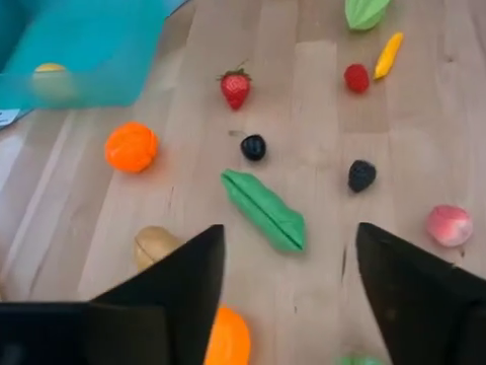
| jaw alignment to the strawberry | 30 mm left, 36 mm up. |
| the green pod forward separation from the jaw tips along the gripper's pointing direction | 144 mm. |
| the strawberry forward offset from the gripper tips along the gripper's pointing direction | 250 mm. |
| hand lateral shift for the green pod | 2 mm left. |
